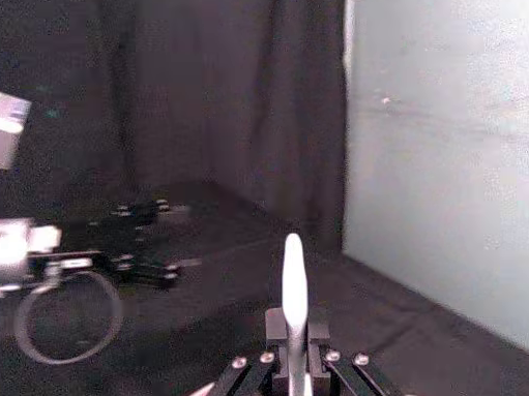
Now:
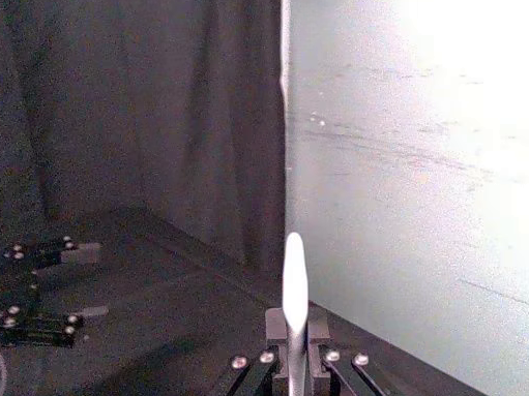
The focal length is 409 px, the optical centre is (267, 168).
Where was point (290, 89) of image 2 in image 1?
[353, 67]
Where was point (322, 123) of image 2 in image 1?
[385, 100]
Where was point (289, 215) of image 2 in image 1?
[349, 189]
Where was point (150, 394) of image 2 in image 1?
[234, 337]
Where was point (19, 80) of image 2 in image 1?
[106, 63]
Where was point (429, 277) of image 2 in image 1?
[491, 253]
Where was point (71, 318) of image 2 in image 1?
[173, 267]
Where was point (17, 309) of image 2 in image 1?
[128, 256]
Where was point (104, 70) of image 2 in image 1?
[178, 53]
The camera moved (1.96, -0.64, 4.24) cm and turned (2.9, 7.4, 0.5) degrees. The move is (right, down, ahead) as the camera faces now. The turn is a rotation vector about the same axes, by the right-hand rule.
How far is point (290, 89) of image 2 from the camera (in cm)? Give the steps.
Match in image 1: (353, 67)
Lens distortion: small
Without the rotation = (353, 67) rotated by (-2.9, -7.4, -0.5) degrees = (298, 90)
Shift in x = 298 - 290 = 8 px, too small to triangulate
Estimated depth ~ 89.6 cm
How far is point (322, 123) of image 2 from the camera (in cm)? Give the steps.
Match in image 1: (385, 100)
Lens distortion: small
Without the rotation = (385, 100) rotated by (-2.9, -7.4, -0.5) degrees = (328, 122)
Shift in x = 328 - 322 = 6 px, too small to triangulate
Estimated depth ~ 84.9 cm
